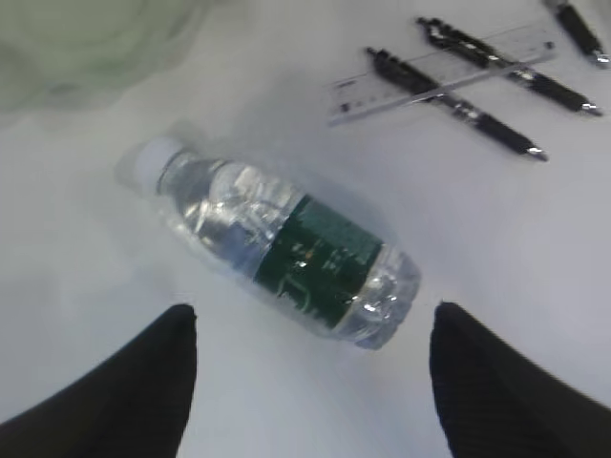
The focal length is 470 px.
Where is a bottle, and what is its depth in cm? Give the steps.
Position in the image: (345, 283)
Opposite edges: (137, 157), (403, 320)
Span in the image = √((403 − 137)² + (320 − 157)²) = 312 px
Actual span ≈ 17.4 cm
Depth = focal length × actual span / span in the image = 470 × 17.4 / 312 = 26.2 cm
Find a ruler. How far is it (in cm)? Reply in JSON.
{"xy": [361, 95], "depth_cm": 32.1}
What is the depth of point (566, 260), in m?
0.315
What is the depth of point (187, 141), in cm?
31.5
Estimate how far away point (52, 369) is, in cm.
28.9
